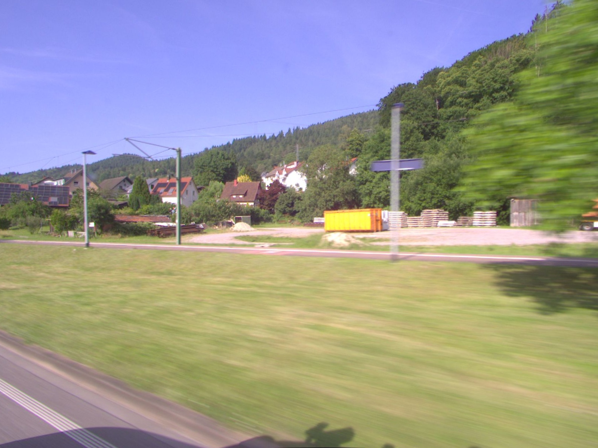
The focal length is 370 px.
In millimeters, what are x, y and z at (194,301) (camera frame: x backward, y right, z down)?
(-7605, -2117, 1534)

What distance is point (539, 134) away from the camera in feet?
15.8

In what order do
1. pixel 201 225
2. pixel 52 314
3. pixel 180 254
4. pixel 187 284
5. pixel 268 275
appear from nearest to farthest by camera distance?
1. pixel 52 314
2. pixel 187 284
3. pixel 268 275
4. pixel 180 254
5. pixel 201 225

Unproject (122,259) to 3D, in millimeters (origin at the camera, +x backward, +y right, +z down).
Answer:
(-15709, -7328, 1420)

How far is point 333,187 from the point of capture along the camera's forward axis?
77728 millimetres

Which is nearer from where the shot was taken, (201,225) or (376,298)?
(376,298)

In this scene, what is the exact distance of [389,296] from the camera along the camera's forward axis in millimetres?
8443

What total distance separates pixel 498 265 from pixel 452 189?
55.8m

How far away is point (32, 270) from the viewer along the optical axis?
15.4 metres

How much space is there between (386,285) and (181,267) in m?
7.72

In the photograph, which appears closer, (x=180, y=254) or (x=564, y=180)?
(x=564, y=180)

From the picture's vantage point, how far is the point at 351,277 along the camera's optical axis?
10403mm

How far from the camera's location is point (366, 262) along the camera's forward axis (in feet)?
36.8

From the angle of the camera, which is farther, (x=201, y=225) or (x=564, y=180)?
(x=201, y=225)

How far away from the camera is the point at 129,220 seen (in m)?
52.3

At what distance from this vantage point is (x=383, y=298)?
8164 mm

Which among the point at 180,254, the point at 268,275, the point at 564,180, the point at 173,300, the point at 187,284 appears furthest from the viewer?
the point at 180,254

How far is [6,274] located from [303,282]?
1140 centimetres

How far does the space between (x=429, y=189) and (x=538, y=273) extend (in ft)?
179

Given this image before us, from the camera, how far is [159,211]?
6999 centimetres

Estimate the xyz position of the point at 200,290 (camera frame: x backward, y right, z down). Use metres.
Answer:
(-9.33, -2.44, 1.60)

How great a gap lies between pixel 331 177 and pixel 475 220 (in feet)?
116

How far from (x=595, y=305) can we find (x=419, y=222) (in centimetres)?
5186
